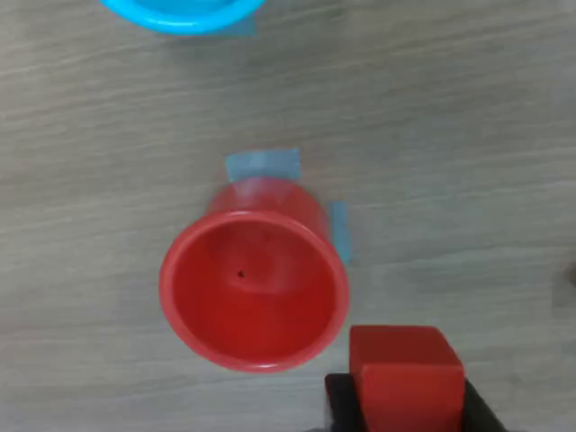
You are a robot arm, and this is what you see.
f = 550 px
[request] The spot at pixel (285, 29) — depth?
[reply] I'd say 29 cm.
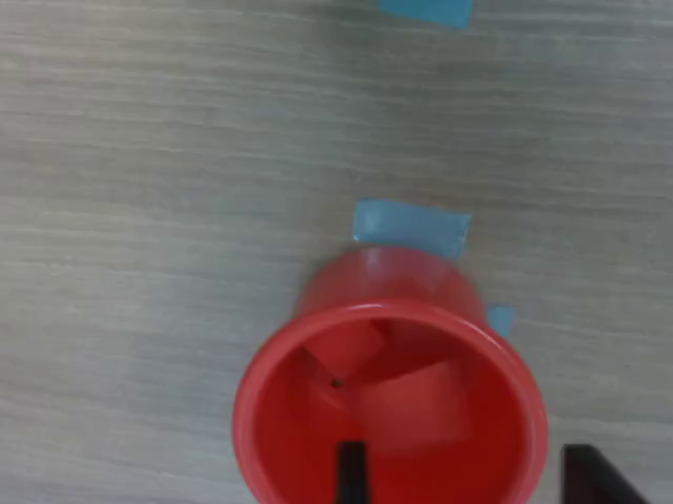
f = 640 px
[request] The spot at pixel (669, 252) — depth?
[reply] I'd say 24 cm.
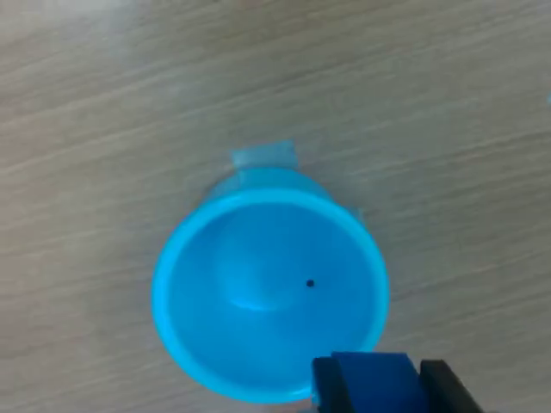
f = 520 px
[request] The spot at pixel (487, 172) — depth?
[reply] I'd say 28 cm.
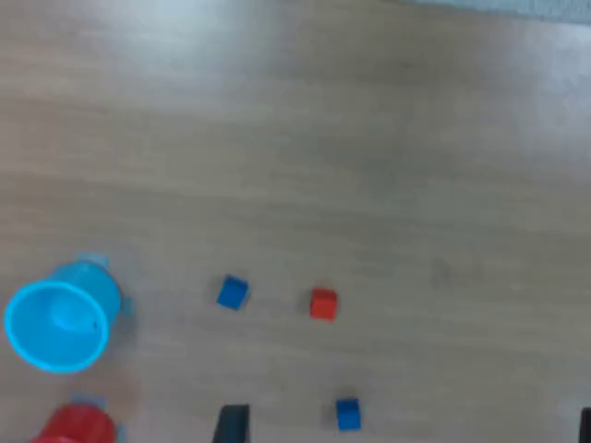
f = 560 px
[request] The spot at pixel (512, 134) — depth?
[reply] I'd say 57 cm.
